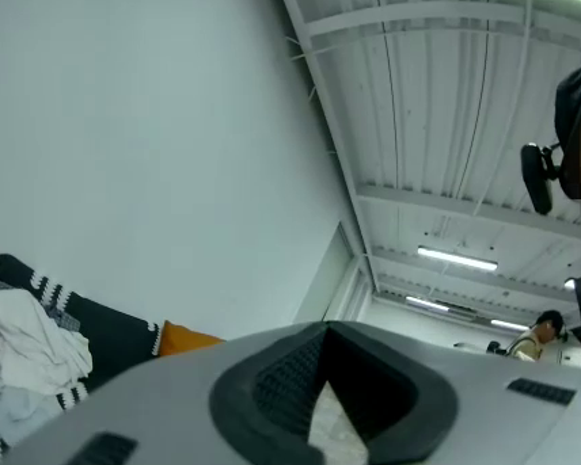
Does point (477, 137) appear closer to the camera than point (413, 273) in this picture? True or false? -> true
Tell me how far into the scene point (182, 166) sits, measured from the camera. In m, please. Reply in plain English. -> That's 0.86m.
I'm trying to tell which is farther from the camera, point (163, 251) or point (504, 208). Reply in plain English. -> The farther one is point (504, 208).
So how far away from us is point (392, 162) in this picture in m? Reply in plain English. -> Roughly 1.69m from the viewpoint.
Not the pixel distance, the real one: how far is point (163, 251) from point (182, 166) in m? Reply in plain English. -> About 0.39m.
Work out how far point (326, 149) is from the camera's viewpoint. In m, please. Reply in plain English. -> Maybe 1.74m.
